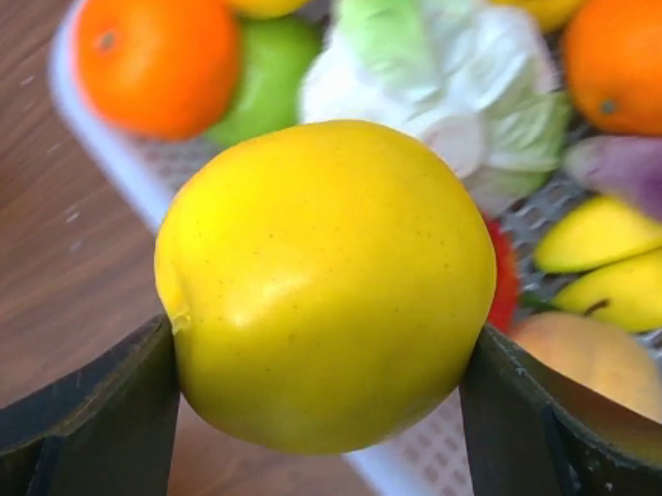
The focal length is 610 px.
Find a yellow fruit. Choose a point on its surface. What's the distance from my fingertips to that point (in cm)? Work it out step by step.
Where the fingertips would meet: pixel (322, 330), depth ≈ 14.9 cm
Yellow fruit: pixel (325, 282), depth ≈ 10.9 cm
Forward = object depth - fingertip depth = 10.9 - 14.9 = -4.0 cm
Right of the fingertips ≈ 0.1 cm
Down from the fingertips ≈ -1.3 cm
Straight-line distance = sqrt(forward^2 + right^2 + down^2) = sqrt((-4.0)^2 + 0.1^2 + (-1.3)^2) = 4.2 cm
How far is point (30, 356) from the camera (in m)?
0.42
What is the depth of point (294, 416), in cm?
11.6
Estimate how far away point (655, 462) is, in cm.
6.1
